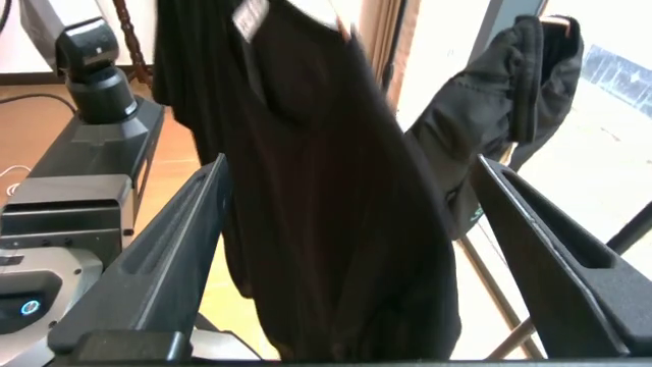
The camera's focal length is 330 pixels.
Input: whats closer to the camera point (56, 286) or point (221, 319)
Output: It looks like point (56, 286) is nearer.
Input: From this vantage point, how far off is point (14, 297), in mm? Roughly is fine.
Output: Roughly 362 mm.
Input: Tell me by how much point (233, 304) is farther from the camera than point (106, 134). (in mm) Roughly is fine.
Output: Point (233, 304) sits 694 mm further back.
